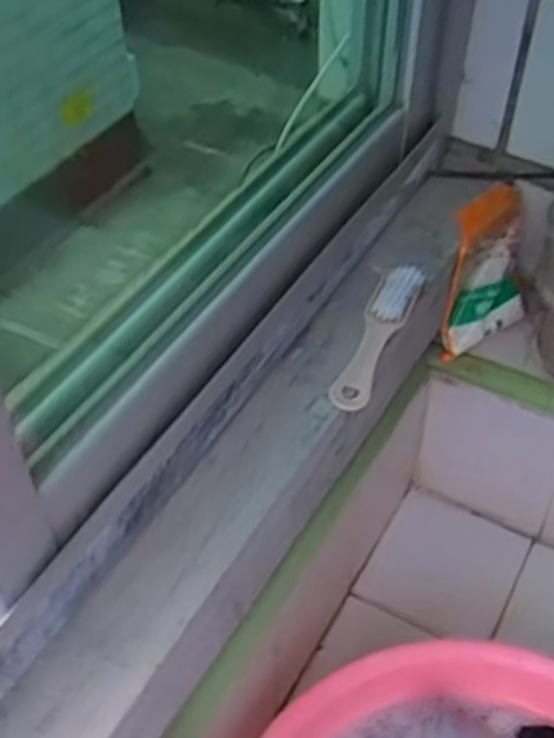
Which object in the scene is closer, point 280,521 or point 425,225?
point 280,521

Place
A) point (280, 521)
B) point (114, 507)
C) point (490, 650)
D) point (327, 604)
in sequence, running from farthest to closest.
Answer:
1. point (327, 604)
2. point (490, 650)
3. point (280, 521)
4. point (114, 507)

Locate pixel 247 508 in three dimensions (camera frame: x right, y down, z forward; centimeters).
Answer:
(-2.0, 9.5, 58.7)

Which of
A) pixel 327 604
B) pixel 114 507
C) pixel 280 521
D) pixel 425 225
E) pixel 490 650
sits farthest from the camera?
pixel 327 604

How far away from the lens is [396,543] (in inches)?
37.78

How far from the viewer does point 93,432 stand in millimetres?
513

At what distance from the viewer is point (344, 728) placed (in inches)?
27.30

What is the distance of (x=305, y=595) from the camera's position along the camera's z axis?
0.893m

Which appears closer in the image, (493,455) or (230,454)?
(230,454)

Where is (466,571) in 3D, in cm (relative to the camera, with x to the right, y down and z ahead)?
(21.1, 22.5, 94.7)

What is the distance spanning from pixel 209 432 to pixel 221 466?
2.8 centimetres

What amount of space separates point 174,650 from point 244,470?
139 millimetres

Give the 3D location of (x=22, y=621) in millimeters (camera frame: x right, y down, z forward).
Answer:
(-141, 140, 478)

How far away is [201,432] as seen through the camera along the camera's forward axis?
0.600 m

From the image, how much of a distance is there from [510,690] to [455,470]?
296mm

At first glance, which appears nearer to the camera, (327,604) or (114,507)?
(114,507)

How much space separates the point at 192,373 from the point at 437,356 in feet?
1.157

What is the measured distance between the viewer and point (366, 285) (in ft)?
2.482

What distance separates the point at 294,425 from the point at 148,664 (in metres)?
0.210

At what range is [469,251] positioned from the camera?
83.7 cm

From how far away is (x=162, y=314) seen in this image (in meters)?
0.563

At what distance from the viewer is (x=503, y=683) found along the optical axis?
27.53 inches

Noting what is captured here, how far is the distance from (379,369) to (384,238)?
13.4 centimetres
